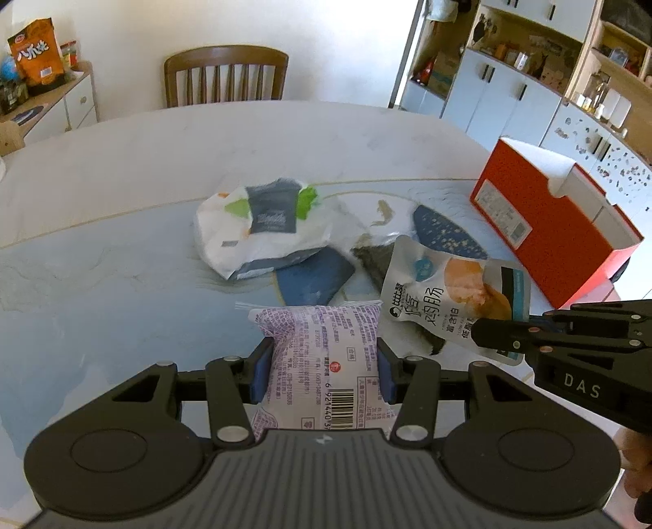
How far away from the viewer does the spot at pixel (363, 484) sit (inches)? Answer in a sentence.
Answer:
The camera sees the spot at pixel (363, 484) at a depth of 1.8 inches.
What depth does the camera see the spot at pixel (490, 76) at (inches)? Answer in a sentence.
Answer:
Seen from the camera, the spot at pixel (490, 76) lies at a depth of 68.9 inches.
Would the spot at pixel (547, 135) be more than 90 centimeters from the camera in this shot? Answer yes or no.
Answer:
yes
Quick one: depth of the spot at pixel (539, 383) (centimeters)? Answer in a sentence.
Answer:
The camera sees the spot at pixel (539, 383) at a depth of 11.2 centimeters.
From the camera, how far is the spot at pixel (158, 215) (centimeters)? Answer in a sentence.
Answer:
The distance from the camera to the spot at pixel (158, 215) is 27.5 centimeters.
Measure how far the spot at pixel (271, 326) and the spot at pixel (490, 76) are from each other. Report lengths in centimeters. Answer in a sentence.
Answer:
In the real scene, the spot at pixel (271, 326) and the spot at pixel (490, 76) are separated by 259.9 centimeters, point to point.
